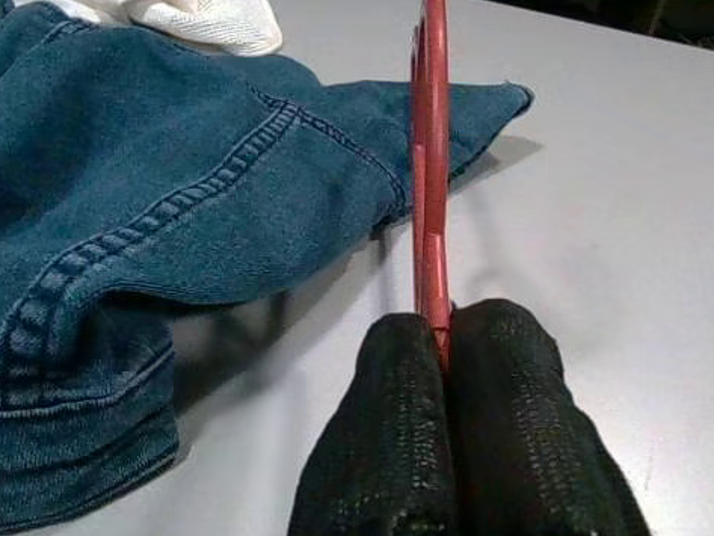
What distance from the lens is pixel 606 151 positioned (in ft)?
1.21

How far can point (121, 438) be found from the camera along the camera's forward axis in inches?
6.79

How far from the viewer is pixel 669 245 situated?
0.951ft

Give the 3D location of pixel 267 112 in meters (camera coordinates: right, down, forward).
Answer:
(-0.038, -0.066, 0.263)

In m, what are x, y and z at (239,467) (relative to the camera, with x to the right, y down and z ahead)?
(-0.034, 0.058, 0.179)

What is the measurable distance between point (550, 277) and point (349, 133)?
114 mm

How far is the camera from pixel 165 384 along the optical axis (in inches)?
7.36

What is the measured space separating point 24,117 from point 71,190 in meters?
0.04

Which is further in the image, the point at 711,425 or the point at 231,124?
the point at 231,124

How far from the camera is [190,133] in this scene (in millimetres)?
234

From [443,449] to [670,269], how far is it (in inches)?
9.88

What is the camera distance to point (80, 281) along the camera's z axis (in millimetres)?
156

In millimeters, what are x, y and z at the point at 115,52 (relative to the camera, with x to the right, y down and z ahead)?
(-104, -93, 268)

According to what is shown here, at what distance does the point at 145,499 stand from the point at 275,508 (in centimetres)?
3.6

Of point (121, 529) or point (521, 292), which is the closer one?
point (121, 529)

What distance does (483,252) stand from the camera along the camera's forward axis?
273 millimetres

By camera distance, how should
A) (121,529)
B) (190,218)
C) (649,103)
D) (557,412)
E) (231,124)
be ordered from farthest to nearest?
(649,103)
(231,124)
(190,218)
(121,529)
(557,412)

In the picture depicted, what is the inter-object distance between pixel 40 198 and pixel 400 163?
0.509 feet

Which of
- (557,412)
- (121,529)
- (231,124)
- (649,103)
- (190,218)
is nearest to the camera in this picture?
(557,412)

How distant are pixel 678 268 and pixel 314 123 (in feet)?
0.59

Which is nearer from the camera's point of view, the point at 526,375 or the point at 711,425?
the point at 526,375

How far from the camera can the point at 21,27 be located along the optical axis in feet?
1.06

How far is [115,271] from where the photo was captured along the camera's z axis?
6.39 inches
